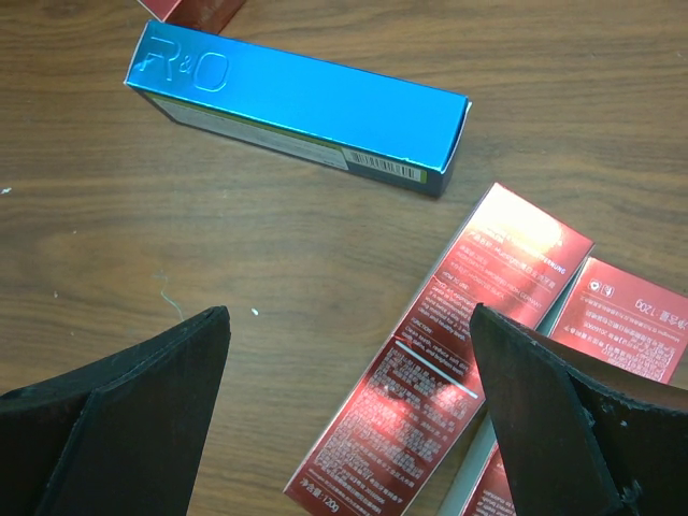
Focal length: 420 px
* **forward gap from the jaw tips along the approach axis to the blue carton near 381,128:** 10.4 cm
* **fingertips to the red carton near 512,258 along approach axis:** 5.0 cm
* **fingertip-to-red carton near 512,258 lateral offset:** right: 7.8 cm
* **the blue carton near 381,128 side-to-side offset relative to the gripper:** right: 1.5 cm
